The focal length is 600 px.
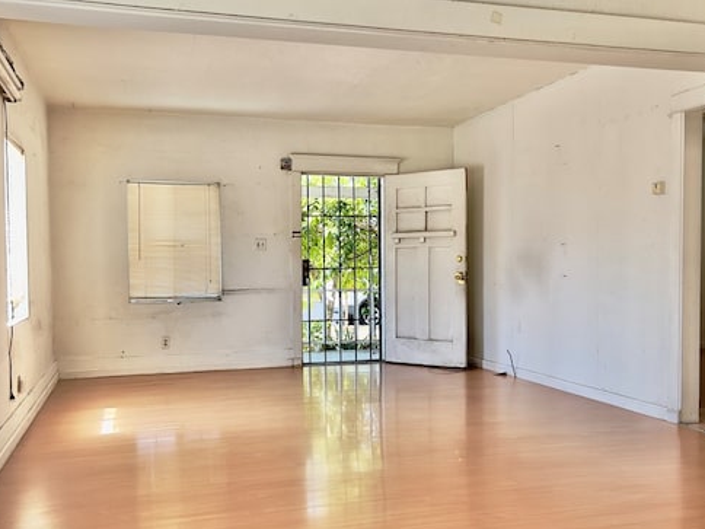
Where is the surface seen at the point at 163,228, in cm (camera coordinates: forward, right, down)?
(590, -188, -36)

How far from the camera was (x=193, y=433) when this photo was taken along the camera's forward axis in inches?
152

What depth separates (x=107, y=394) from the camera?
505 cm

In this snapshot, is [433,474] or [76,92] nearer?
[433,474]

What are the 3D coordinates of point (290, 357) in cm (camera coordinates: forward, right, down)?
(637, -67, 100)

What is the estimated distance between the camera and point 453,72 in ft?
15.5

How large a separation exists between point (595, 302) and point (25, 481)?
414cm

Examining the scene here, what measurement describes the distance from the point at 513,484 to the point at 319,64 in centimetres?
314

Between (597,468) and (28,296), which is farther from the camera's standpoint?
(28,296)

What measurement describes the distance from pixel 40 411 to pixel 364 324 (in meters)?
3.69

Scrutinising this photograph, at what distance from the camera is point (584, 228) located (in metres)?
4.95

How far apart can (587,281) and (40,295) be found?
4.50m

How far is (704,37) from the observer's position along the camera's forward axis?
2.91 meters

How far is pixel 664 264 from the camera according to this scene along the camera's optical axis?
13.9ft

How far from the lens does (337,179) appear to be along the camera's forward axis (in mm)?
6830

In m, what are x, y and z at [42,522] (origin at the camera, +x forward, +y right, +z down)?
(2.52, -1.34, 1.12)

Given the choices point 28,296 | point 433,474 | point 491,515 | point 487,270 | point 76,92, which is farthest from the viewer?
point 487,270

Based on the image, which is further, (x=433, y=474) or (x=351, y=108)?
(x=351, y=108)

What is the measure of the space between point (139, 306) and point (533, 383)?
152 inches

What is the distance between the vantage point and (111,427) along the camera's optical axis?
4.00 metres

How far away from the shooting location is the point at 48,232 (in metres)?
5.49

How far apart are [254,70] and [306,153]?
6.02 feet

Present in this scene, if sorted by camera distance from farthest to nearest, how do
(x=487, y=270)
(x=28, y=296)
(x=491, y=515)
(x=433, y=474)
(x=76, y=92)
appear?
(x=487, y=270) > (x=76, y=92) > (x=28, y=296) > (x=433, y=474) > (x=491, y=515)
